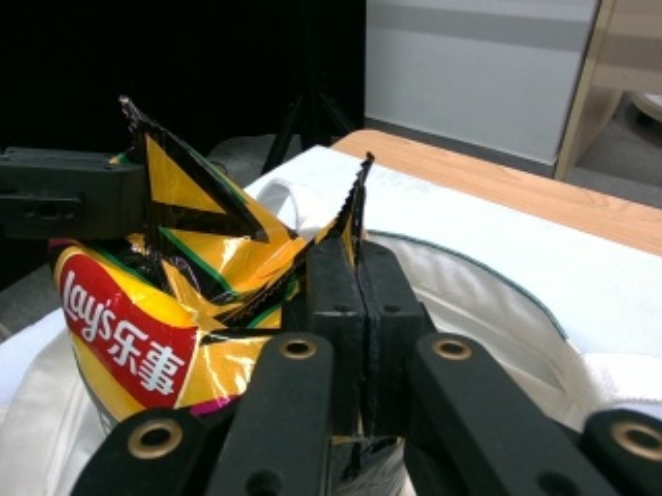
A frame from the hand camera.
Which one is more distant from the lens: point <396, 158> or point <257, 385>? Answer: Point <396, 158> lies farther out.
Please determine whether point <147, 366> is closer to the camera than point <13, 75>. Answer: Yes
Depth of point <456, 383> from the viewer? Answer: I'd say 6.3 centimeters.
What's the camera's distance to point <356, 94>? Answer: That's 147.4 centimeters.
How far is point <392, 67> from me, looking through this camera? Answer: 156.2 centimeters.
